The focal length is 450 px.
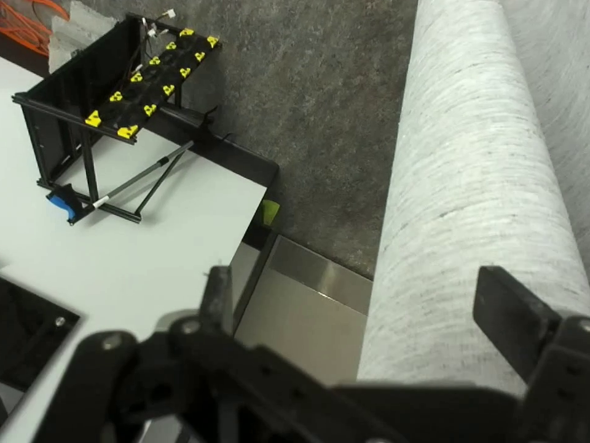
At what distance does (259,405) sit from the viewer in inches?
3.28

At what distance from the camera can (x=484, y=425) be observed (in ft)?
0.286

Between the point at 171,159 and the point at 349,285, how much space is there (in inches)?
39.64

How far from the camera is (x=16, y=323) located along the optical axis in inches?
49.39

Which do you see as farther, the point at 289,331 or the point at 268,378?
the point at 289,331

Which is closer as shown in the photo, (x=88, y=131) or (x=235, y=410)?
(x=235, y=410)

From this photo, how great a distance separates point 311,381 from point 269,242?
78.64 inches

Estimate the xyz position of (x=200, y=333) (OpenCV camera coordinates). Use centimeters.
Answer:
(-2.4, 2.8, 11.1)

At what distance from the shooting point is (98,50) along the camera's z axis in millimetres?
1569

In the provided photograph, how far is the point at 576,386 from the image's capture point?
0.296 ft

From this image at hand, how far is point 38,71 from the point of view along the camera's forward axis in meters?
1.792

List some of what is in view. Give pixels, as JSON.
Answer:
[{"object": "curtain", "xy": [474, 203]}]

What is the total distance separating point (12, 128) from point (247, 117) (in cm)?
87.2

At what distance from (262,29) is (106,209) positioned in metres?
0.811

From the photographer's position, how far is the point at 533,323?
0.130 m

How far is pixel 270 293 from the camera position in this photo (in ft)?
6.728

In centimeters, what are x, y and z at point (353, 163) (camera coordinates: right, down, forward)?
(22.4, -22.5, 176.3)

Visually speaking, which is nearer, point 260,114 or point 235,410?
point 235,410
